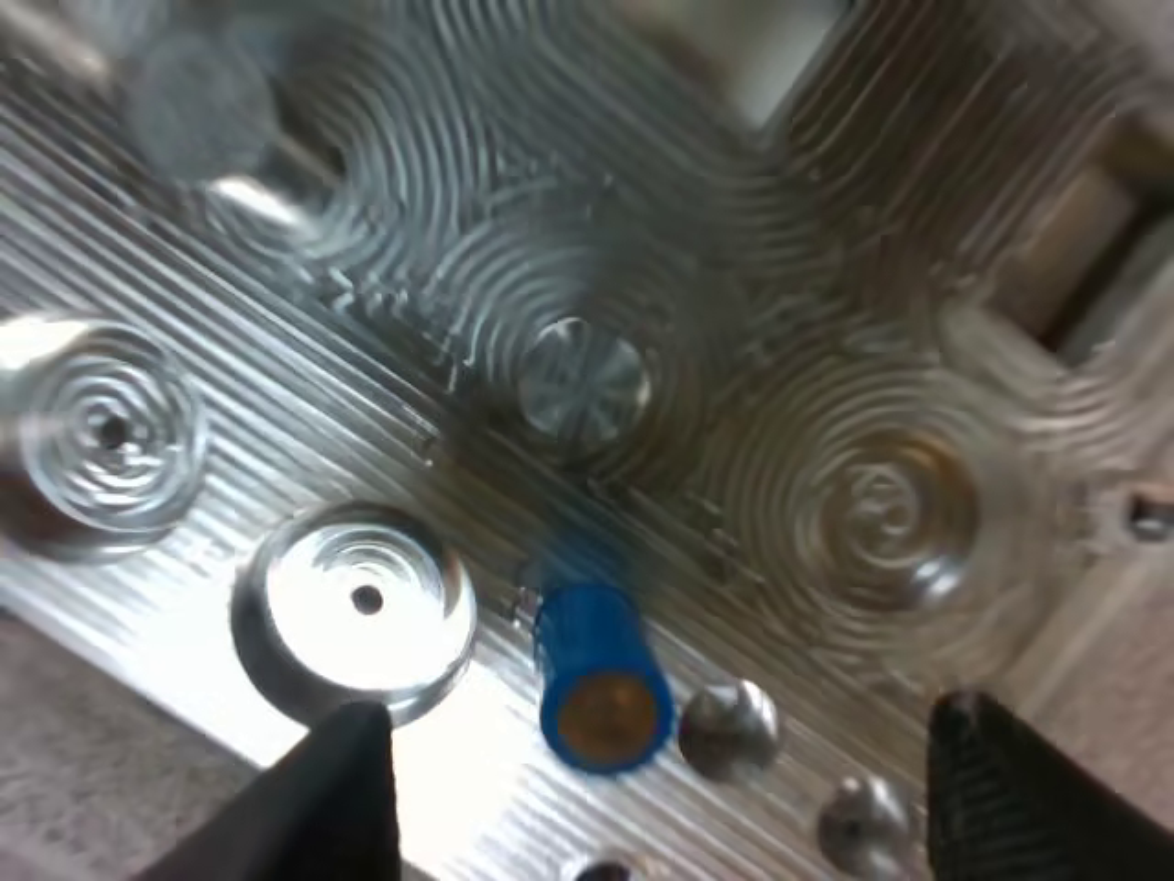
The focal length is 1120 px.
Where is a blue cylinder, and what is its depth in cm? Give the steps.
Pixel: (606, 698)
Edge pixels: (545, 684), (662, 674)
Span in the image = sqrt((662 - 545)^2 + (684 - 674)^2) = 117 px
Actual span ≈ 1.5 cm
Depth = focal length * actual span / span in the image = 1120 * 1.5 / 117 = 14.4 cm
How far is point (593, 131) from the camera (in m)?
0.173
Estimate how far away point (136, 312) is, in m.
0.174
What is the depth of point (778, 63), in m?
0.176
